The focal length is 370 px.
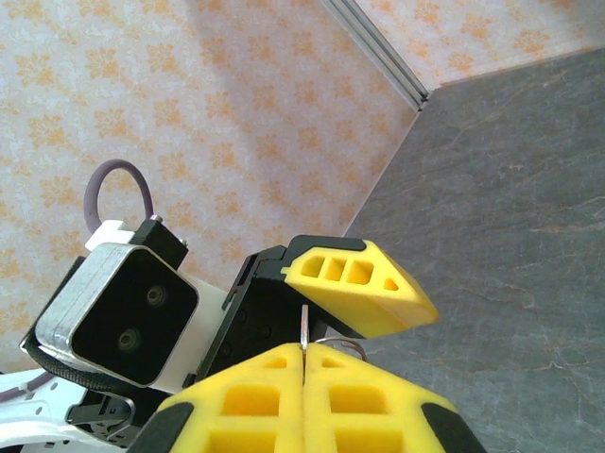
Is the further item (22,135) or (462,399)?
(22,135)

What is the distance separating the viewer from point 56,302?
0.130 meters

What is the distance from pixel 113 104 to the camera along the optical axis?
619 mm

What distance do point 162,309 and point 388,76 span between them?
83.6cm

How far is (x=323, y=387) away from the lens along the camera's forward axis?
0.229ft

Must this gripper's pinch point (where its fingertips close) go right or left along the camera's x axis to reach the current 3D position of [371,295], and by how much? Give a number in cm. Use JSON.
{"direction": "right", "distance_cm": 2.4}

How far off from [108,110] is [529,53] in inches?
28.53

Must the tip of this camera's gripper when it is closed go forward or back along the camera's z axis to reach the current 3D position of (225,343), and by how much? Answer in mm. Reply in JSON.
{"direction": "forward", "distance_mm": 68}

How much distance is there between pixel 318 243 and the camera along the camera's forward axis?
0.173 meters

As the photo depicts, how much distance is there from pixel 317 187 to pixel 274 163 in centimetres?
11.2

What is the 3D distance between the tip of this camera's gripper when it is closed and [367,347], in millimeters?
492

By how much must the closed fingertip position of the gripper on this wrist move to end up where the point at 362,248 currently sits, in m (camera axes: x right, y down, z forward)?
(0.024, -0.024, 0.064)

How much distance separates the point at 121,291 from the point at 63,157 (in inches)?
23.09

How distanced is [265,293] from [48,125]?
593 millimetres

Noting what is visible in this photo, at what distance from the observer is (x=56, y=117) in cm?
58.6

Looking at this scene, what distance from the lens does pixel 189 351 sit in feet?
0.579

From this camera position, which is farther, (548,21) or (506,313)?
(548,21)

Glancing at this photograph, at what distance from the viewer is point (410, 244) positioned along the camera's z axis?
1.986 ft

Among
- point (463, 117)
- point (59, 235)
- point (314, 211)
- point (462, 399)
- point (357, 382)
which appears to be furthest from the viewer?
point (314, 211)

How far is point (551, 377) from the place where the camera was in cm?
35.9

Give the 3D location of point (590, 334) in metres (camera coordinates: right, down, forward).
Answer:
(0.275, 0.108, 0.355)

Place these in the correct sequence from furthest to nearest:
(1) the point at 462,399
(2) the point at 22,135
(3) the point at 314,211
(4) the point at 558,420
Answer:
(3) the point at 314,211
(2) the point at 22,135
(1) the point at 462,399
(4) the point at 558,420

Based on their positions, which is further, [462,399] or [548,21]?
[548,21]

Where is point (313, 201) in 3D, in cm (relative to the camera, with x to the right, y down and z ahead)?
(1.6, -4.8, 81.6)

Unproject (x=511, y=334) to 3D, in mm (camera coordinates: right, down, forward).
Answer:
(230, 124, 409)

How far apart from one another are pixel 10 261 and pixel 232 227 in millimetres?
364

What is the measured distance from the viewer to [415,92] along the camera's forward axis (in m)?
0.867
